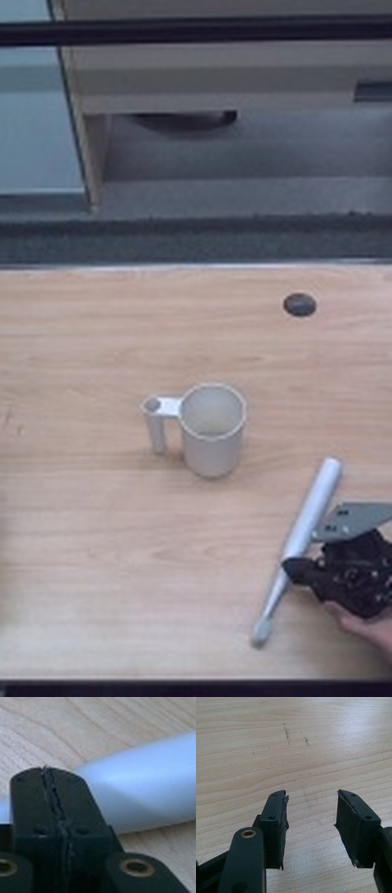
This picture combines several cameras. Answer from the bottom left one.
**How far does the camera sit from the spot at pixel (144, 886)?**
6.9 centimetres.

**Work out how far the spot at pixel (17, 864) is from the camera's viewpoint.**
7.1 centimetres.

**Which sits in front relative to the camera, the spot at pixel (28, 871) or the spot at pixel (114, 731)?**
The spot at pixel (28, 871).

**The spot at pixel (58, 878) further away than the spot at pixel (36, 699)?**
No.

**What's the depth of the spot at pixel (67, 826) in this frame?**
8.0 centimetres.

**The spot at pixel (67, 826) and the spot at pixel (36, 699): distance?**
8.0 centimetres.

